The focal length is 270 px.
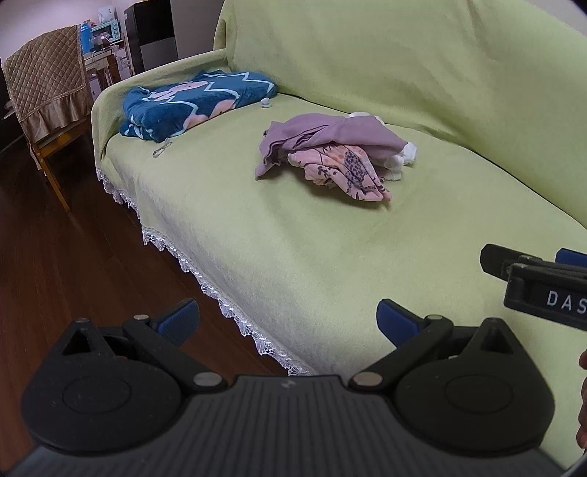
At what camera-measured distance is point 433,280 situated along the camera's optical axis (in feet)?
1.080

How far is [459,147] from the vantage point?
1.912 feet

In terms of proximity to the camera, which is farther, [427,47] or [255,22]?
[255,22]

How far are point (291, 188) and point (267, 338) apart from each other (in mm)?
264

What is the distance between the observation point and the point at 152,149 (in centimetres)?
65.9

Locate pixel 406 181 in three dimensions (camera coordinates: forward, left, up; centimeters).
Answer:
(48.9, -23.6, 11.7)

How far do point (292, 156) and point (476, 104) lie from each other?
1.669 feet

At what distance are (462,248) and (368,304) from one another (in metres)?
0.183

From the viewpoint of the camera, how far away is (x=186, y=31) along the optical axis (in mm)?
2121

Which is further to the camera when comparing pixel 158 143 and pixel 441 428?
pixel 158 143

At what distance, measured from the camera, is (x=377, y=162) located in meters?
0.464

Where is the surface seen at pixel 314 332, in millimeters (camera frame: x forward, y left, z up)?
(347, -37, -121)

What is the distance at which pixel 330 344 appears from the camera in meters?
0.333

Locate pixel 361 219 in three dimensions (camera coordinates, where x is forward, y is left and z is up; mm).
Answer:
(428, -122, 35)

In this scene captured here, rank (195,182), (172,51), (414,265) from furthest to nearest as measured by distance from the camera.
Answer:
(172,51), (195,182), (414,265)

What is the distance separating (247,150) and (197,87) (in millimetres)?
414

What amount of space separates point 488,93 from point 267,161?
57.1 cm

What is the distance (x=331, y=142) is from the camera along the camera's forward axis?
0.429 metres

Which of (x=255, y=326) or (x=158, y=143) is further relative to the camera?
(x=158, y=143)

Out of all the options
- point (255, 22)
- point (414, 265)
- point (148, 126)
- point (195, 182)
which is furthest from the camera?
point (255, 22)

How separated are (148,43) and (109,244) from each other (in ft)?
7.807

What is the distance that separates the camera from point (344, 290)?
0.352 m

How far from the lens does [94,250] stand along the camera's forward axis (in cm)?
108.5
